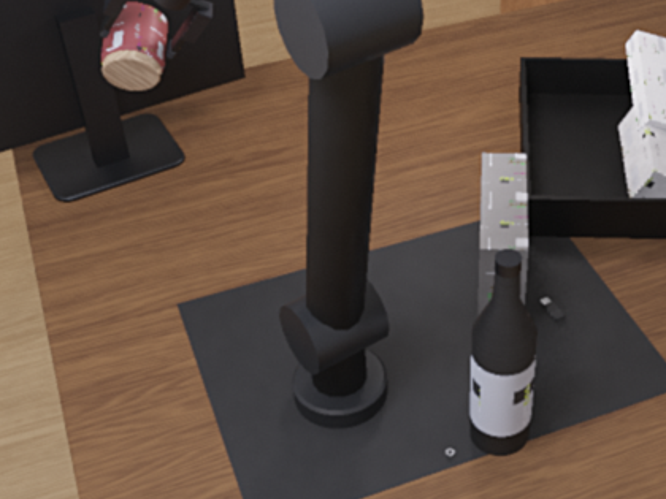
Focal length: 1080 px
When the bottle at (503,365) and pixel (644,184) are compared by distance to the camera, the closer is the bottle at (503,365).
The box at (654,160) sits 5.3 ft from the camera.
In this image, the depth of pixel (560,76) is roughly 6.2 ft.
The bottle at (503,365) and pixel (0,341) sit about 6.0 ft from each other.
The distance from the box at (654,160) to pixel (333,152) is 2.4 ft.
